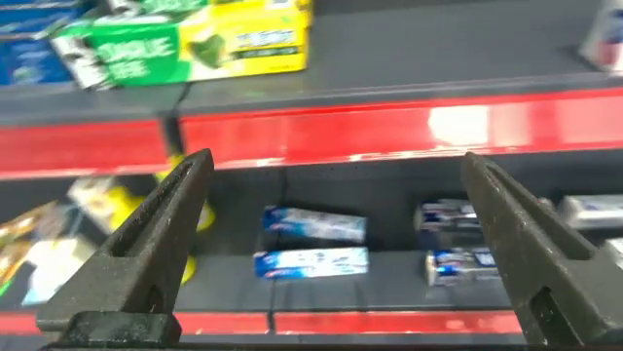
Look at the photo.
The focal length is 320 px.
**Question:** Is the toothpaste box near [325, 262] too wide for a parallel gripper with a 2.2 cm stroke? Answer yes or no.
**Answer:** yes

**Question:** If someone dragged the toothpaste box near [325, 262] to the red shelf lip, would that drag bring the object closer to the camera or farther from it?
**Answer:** closer

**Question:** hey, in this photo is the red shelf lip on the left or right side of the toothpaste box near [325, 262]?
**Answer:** right

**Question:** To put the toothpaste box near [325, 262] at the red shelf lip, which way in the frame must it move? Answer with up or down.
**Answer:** up

